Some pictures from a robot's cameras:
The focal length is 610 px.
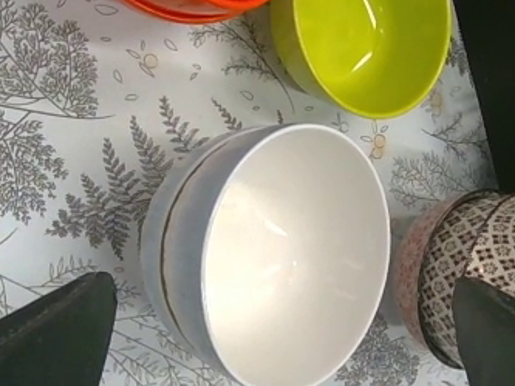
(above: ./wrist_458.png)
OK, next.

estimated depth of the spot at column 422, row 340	36.0 cm
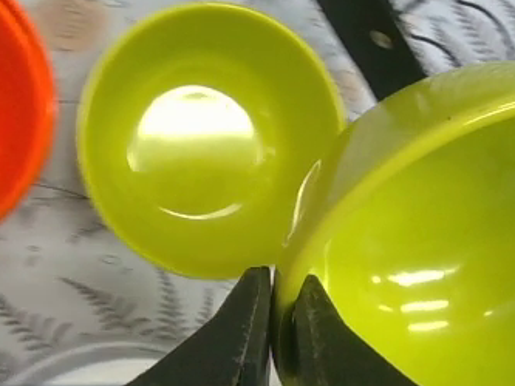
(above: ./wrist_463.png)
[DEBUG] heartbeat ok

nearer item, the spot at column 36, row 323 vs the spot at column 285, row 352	the spot at column 285, row 352
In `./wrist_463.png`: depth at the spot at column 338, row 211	11.2 cm
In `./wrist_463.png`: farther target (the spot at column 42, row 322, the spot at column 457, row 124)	the spot at column 42, row 322
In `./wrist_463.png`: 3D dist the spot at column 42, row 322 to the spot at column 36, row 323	0.3 cm
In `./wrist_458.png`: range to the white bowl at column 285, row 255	31.4 cm
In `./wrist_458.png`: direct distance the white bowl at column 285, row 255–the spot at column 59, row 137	12.5 cm
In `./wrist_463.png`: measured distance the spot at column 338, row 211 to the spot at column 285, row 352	3.6 cm
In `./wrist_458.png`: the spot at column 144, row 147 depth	31.5 cm
